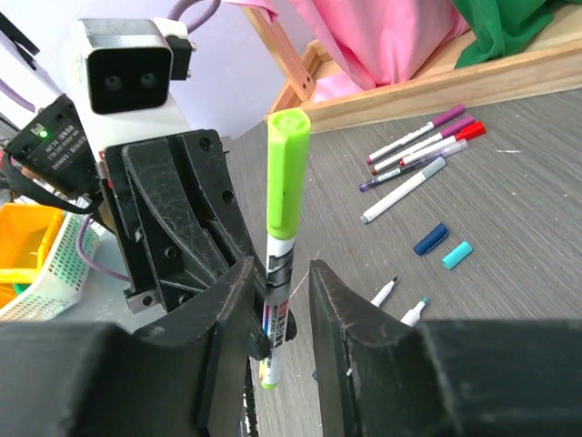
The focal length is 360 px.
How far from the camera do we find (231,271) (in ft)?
0.407

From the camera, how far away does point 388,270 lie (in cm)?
39.2

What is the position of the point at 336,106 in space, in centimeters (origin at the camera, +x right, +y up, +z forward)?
(8.1, 18.3, 56.6)

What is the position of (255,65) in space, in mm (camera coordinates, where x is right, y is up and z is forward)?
(-65, 337, 763)

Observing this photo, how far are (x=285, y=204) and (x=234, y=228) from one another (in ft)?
0.256

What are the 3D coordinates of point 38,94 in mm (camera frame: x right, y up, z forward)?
(-226, 117, 323)

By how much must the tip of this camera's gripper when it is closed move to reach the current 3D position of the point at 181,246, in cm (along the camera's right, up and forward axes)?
(-4.8, 0.6, 2.3)

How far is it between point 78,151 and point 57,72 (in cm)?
53.6

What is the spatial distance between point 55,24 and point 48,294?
500 mm

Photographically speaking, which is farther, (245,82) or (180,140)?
(245,82)

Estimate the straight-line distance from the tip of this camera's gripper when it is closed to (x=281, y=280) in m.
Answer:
0.011

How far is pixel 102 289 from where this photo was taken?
28.31 inches

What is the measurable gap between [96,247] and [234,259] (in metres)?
0.799

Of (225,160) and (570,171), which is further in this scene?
(570,171)

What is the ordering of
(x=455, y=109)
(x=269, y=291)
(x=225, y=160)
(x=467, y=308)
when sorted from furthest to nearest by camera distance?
1. (x=455, y=109)
2. (x=467, y=308)
3. (x=225, y=160)
4. (x=269, y=291)

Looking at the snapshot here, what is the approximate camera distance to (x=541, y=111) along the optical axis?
15.88 inches

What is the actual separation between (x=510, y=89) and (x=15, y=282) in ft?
2.961

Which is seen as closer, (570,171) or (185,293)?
(185,293)

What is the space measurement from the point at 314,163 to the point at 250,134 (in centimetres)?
24.4

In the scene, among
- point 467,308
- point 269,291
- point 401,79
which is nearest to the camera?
point 269,291

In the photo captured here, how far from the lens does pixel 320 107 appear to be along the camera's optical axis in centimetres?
58.2

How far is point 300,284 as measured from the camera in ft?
1.483

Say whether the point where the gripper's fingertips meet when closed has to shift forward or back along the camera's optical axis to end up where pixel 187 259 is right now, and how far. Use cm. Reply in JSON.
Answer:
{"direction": "forward", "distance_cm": 4.7}

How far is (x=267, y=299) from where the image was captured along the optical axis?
0.489 ft

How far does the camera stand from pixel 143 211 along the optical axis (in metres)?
0.188

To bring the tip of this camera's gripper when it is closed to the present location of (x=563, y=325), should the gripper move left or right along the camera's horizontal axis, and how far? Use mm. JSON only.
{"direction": "right", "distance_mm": 29}

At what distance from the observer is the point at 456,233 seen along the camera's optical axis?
1.226ft
